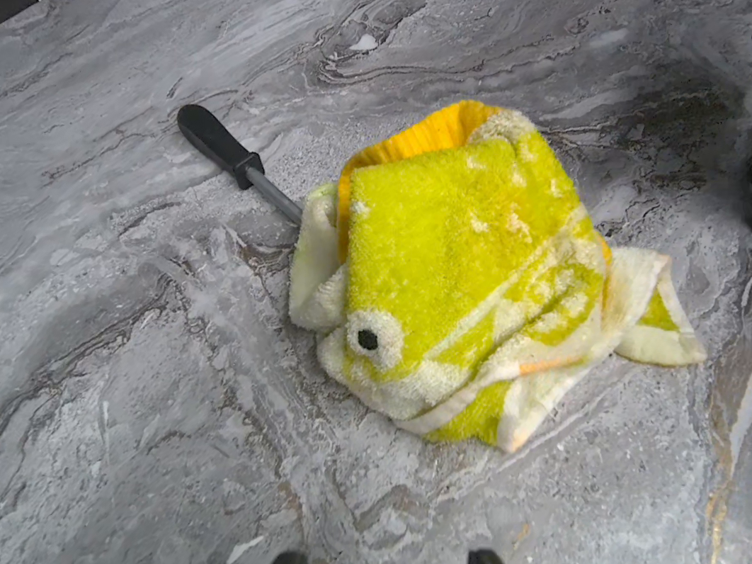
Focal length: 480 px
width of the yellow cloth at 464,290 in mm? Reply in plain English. Edge to edge, the yellow cloth at 464,290 spans 121 mm.
